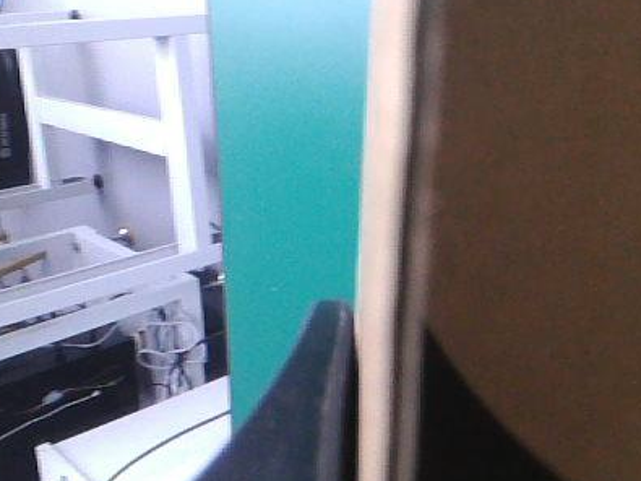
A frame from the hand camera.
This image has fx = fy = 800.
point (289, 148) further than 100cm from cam no
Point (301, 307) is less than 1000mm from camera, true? yes
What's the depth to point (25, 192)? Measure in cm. Its depth is about 288.3cm.
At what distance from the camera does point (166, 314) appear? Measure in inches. That's 89.0in.
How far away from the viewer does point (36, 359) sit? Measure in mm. Point (36, 359) sits about 2359mm away.
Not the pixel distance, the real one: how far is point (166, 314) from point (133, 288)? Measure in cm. Close to 20.8cm.
